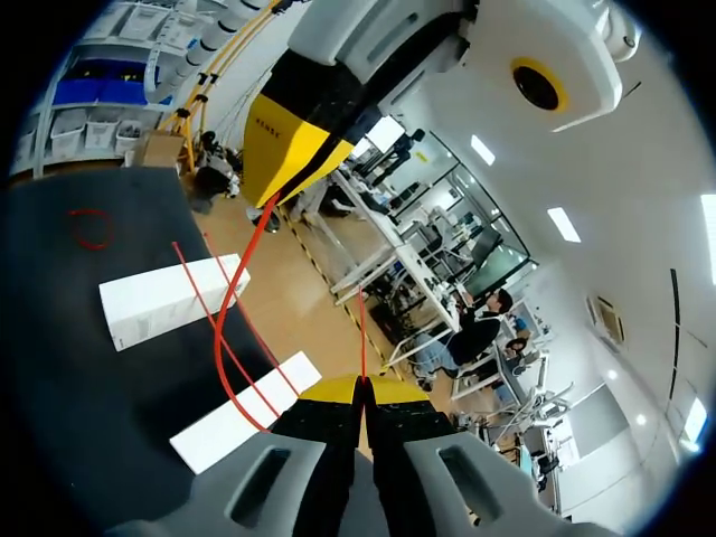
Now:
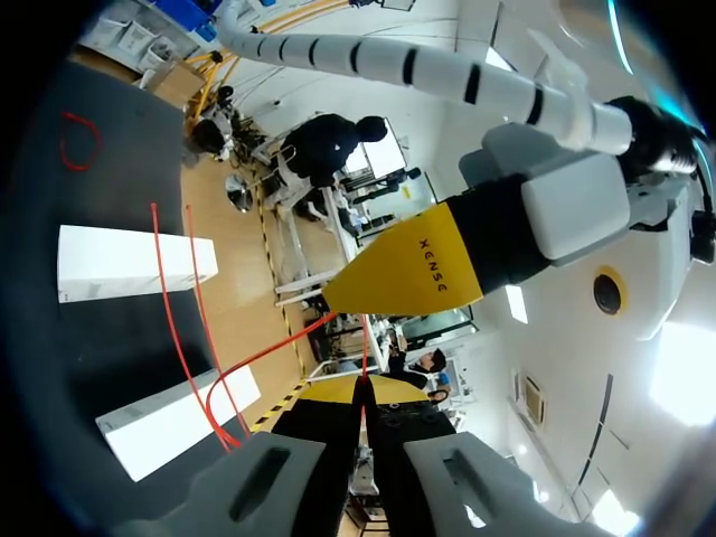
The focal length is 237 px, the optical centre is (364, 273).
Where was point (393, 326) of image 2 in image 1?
[454, 285]
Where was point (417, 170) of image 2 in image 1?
[420, 131]
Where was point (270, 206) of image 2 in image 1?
[297, 217]
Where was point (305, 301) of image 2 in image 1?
[364, 291]
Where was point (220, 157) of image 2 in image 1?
[231, 193]
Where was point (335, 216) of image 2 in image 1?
[359, 202]
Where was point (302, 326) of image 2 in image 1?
[368, 316]
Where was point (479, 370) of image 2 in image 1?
[551, 305]
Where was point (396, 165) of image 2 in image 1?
[398, 134]
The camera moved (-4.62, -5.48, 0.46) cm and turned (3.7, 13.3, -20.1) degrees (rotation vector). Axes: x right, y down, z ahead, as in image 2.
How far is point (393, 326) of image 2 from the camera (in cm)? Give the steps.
Same point in image 1: (454, 285)
Lens distortion: small
With the camera's turn undone = (454, 285) rotated by (-3.7, -13.3, 20.1) degrees = (385, 319)
Shift in x = 385 - 393 = -8 px, too small to triangulate
Depth by eye: about 211.9 cm
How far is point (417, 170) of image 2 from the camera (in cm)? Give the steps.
Same point in image 1: (420, 131)
Lens distortion: too large to triangulate
Depth by eye: about 316.0 cm
